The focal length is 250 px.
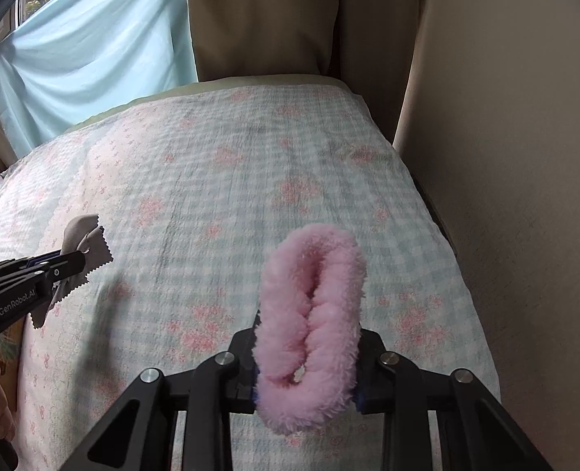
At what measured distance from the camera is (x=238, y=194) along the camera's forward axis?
24.8 cm

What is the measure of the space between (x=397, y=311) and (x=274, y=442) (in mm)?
123

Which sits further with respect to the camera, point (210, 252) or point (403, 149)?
point (403, 149)

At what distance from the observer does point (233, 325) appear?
0.550 feet

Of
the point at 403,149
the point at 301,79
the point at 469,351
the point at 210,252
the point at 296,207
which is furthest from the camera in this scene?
the point at 403,149

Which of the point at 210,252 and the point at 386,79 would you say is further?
the point at 386,79

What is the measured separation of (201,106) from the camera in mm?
399

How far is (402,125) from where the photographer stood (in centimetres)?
55.1

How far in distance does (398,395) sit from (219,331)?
138 mm

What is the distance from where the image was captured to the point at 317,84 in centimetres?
43.2

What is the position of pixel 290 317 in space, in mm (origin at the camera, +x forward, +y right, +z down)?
(79, 0, 26)

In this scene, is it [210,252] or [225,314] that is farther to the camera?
[210,252]

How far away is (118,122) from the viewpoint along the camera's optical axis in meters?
0.421

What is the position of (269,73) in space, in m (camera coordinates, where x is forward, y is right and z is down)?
(0.537, -0.058, -0.408)

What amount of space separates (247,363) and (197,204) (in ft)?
0.664

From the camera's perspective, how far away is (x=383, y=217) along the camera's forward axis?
0.710 feet

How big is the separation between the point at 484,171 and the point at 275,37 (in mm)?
517

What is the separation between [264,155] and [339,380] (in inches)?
10.37

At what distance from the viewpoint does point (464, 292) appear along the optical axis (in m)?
0.152

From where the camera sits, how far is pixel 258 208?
0.234m

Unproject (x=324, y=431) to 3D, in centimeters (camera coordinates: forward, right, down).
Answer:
(11.9, 1.9, 11.9)

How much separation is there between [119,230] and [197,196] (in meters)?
0.100

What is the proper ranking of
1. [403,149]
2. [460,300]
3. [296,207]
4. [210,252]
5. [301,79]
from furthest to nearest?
[403,149]
[301,79]
[296,207]
[210,252]
[460,300]
